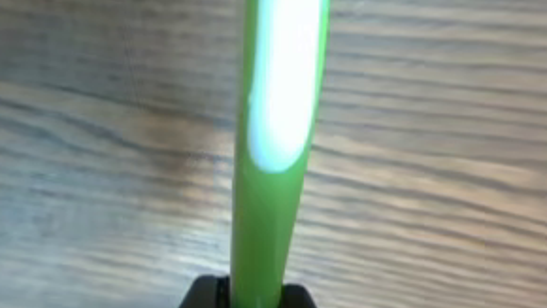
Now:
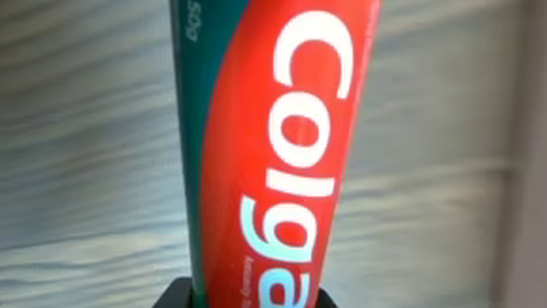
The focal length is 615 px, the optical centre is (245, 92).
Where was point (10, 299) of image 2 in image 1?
[34, 155]
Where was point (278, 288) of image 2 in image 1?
moved
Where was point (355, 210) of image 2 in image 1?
[473, 200]
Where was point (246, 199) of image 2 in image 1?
moved
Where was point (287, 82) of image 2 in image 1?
moved
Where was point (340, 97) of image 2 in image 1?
moved
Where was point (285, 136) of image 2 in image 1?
moved
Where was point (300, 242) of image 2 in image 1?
moved
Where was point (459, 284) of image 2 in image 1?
out of view
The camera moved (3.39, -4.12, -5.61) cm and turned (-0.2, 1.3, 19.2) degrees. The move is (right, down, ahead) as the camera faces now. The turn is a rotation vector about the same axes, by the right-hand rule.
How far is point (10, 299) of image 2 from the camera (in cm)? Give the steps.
Same point in image 1: (34, 155)
Lens distortion: small
Without the rotation = (34, 155) rotated by (0.2, -1.3, -19.2) degrees = (51, 222)
Parallax in y = 222 - 299 = -77 px
Pixels from centre = 222 - 92 = 130 px
Depth = (focal length · move down - pixels from centre · move ahead) / parallax = (615 · (-4.12) - 130 · (-5.61)) / (-77) = (-2533.8 - (-729.3)) / (-77) = -1804.5 / (-77) = 23.4 cm
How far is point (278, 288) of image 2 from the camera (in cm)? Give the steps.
Same point in image 1: it moved, so can't triangulate
Estimated depth ≈ 6.6 cm
